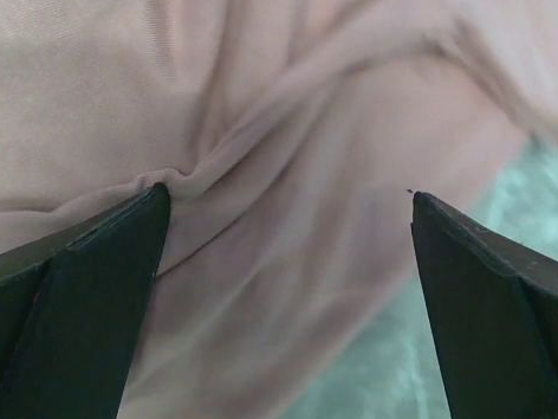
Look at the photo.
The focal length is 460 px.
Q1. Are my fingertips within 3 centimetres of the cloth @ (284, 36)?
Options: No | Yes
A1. No

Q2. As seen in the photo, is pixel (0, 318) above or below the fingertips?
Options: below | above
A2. below

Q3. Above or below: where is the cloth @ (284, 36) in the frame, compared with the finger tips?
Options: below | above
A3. above

